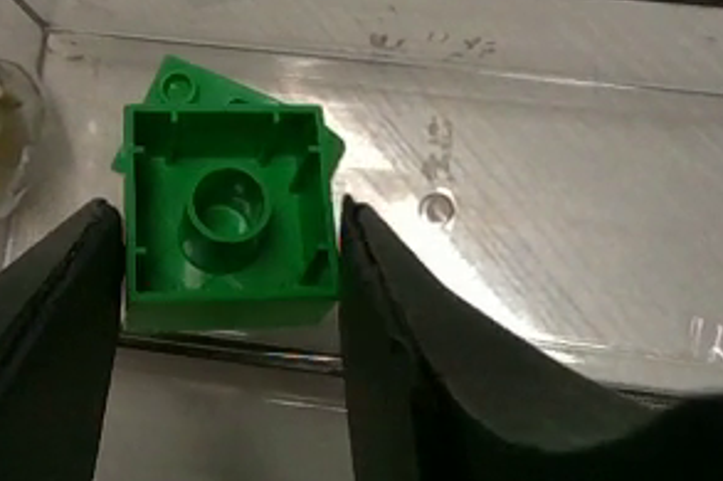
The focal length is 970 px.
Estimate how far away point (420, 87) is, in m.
0.250
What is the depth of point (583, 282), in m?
0.236
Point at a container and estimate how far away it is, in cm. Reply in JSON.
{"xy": [699, 196], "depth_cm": 23.7}
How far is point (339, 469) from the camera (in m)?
0.231
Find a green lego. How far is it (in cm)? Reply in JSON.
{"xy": [228, 183], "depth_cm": 15.4}
